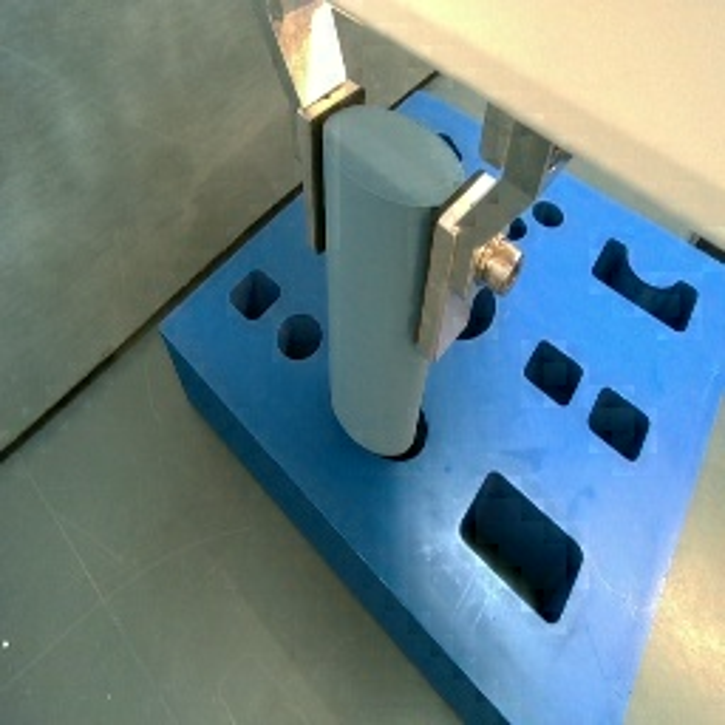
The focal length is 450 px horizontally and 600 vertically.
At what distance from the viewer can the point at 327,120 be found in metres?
0.128

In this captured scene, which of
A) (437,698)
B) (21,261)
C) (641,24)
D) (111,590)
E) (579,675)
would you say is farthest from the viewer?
(21,261)

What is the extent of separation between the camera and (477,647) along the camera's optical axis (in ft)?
0.525

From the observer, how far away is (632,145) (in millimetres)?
64

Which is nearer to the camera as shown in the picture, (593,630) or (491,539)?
(593,630)

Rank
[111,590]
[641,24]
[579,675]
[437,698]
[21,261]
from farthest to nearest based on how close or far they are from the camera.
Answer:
[21,261], [111,590], [437,698], [579,675], [641,24]

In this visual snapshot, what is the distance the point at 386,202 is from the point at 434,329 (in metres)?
0.032

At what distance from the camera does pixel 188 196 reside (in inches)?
11.71

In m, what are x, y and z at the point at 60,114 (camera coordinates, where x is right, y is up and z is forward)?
(-0.169, 0.109, 0.253)

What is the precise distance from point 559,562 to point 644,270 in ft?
0.460

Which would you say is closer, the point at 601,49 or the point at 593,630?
the point at 601,49

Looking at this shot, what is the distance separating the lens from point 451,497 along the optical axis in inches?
7.32

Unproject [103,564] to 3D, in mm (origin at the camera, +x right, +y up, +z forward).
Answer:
(-126, -75, 220)

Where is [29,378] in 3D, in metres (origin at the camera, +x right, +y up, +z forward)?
(-0.182, -0.005, 0.247)

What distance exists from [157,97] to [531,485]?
0.918ft

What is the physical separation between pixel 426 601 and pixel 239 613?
9.6cm

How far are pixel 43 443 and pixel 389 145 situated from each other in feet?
0.787

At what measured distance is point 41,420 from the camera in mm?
258

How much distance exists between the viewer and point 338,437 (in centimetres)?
19.8

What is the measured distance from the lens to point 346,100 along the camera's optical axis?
0.435 feet

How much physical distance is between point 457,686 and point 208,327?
0.166 meters

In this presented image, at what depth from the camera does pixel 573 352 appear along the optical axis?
221 millimetres
